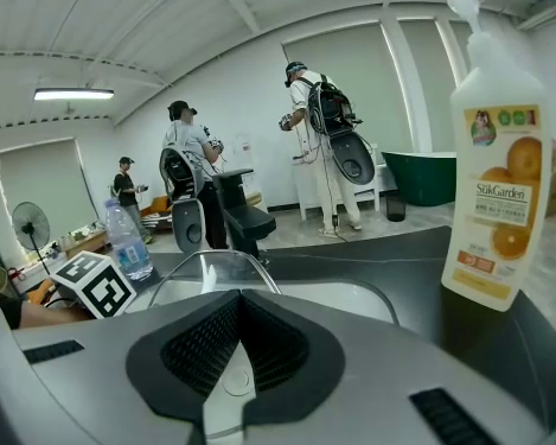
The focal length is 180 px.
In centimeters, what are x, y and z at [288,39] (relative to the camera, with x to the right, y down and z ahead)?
(26.2, -243.2, 173.3)

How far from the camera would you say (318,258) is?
315mm

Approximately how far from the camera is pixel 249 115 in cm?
221.6

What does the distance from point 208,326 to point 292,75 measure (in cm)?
184.8

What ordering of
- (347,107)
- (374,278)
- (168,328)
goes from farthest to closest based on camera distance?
(347,107) → (374,278) → (168,328)

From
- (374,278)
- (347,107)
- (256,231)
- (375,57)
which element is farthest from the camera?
(375,57)

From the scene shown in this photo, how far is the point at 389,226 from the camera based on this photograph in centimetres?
167.4

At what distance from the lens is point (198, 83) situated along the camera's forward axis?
6.856ft

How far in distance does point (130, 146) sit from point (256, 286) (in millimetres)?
4134

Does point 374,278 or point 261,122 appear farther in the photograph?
point 261,122

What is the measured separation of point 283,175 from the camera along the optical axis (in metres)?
2.46

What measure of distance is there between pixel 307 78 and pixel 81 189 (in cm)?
419.9

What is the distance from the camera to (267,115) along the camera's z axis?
2.19m

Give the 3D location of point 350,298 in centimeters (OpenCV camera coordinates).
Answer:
(10.0, 10.4, 23.8)

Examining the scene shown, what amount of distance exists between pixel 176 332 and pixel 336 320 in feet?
0.22

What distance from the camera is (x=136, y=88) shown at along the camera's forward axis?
1.96 meters

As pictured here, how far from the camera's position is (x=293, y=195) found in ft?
8.34

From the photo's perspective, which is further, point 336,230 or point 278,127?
point 278,127

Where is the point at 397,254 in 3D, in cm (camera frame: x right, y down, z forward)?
(19.1, 5.3, 26.9)

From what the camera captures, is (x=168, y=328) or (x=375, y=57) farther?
(x=375, y=57)

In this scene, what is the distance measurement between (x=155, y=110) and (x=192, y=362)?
3710 millimetres

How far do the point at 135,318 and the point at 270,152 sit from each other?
99.23 inches

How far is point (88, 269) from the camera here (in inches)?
5.21
